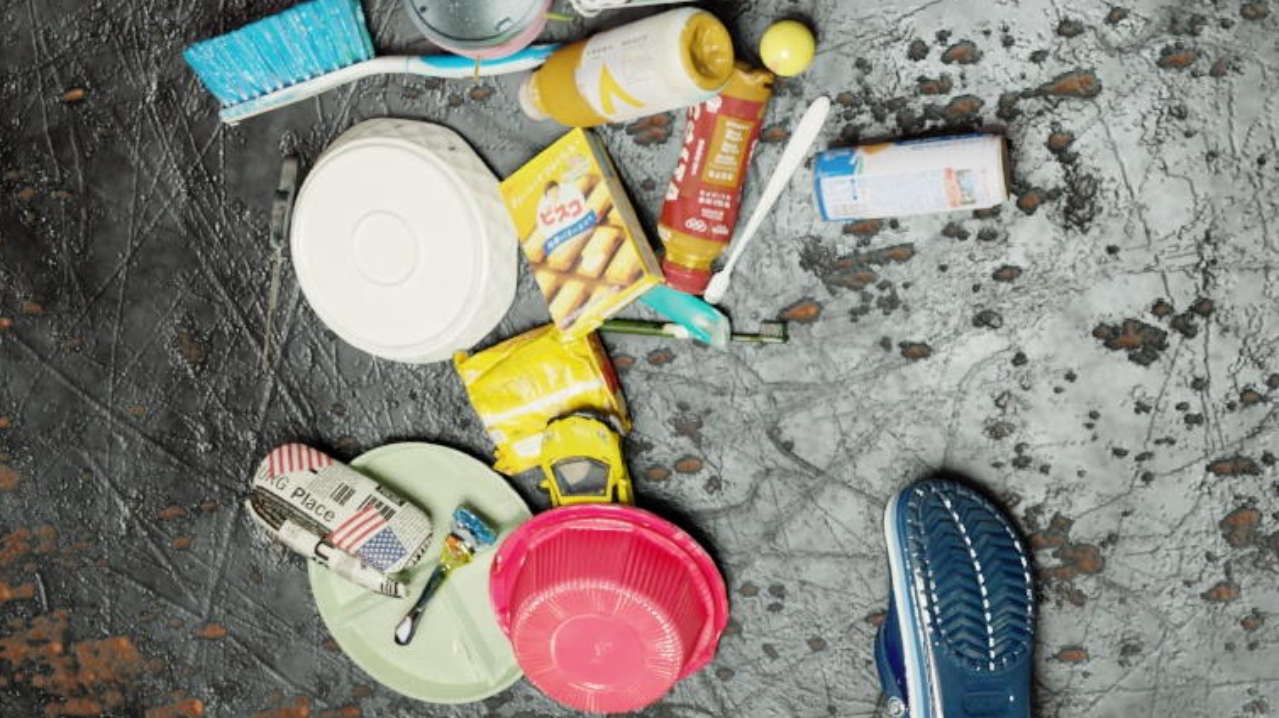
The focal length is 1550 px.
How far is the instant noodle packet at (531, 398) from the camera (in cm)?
124.3
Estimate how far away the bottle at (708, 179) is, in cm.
116.2
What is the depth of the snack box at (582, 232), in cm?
119.4
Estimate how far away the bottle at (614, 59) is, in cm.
114.4
